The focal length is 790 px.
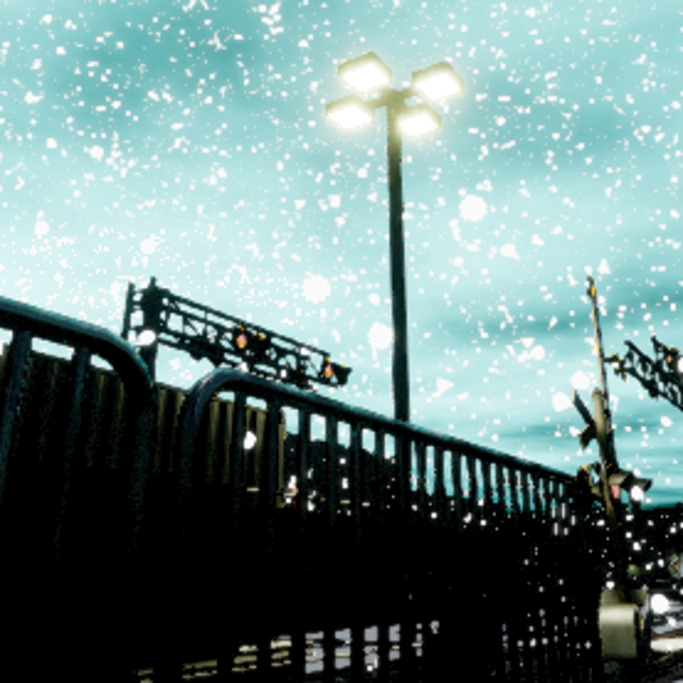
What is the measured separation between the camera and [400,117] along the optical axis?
1381cm

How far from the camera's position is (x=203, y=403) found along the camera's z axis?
4.22 ft

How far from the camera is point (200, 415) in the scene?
128 centimetres

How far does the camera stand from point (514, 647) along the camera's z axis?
2.19 m

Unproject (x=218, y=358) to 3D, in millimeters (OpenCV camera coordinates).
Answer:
(-3435, 261, 22668)

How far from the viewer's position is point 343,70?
1241 centimetres

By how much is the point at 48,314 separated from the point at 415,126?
44.9ft

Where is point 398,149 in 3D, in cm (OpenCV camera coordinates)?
(96, -332, 1293)

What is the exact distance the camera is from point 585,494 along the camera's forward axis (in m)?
13.5

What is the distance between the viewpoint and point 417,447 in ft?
6.28

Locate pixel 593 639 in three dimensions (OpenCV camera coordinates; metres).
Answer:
(0.82, 0.93, 2.74)

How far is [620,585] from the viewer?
13.6 metres

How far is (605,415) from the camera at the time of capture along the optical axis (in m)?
14.6
